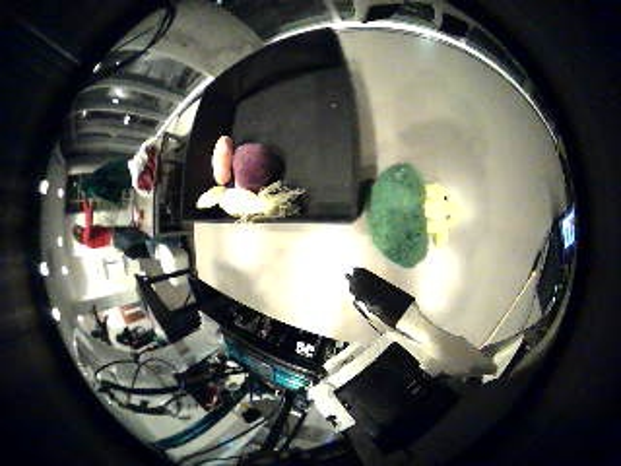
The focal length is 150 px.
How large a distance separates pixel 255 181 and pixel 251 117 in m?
0.253

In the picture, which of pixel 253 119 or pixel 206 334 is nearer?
pixel 253 119

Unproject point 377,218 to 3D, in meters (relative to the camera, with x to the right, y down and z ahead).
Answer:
(0.094, -0.016, 0.186)

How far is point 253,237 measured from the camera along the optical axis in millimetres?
373

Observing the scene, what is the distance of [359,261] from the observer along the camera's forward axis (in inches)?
10.82

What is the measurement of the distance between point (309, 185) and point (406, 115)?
25.8 cm

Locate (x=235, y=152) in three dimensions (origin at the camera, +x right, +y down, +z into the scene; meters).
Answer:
(-0.156, -0.168, 0.275)

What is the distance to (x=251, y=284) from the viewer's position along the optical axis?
0.390m

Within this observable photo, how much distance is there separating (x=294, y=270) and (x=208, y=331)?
17.17 inches

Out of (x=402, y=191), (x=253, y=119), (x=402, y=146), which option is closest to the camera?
(x=402, y=191)

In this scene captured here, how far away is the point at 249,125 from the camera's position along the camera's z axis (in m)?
0.346

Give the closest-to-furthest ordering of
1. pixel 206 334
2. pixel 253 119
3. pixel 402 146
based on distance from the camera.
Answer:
1. pixel 402 146
2. pixel 253 119
3. pixel 206 334

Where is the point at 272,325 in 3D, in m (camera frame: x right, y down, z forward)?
(-0.191, 0.519, 0.700)

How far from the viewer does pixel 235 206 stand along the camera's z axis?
0.253 m

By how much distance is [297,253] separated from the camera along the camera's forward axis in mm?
325

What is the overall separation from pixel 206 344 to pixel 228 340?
85 mm

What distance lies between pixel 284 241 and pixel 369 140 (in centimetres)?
28.4

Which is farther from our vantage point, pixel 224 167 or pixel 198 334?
pixel 198 334

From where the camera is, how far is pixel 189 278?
1.129 m

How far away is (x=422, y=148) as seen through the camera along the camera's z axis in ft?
0.690

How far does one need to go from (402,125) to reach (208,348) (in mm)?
826

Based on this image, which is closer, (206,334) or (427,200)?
(427,200)

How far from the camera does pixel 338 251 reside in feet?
0.952
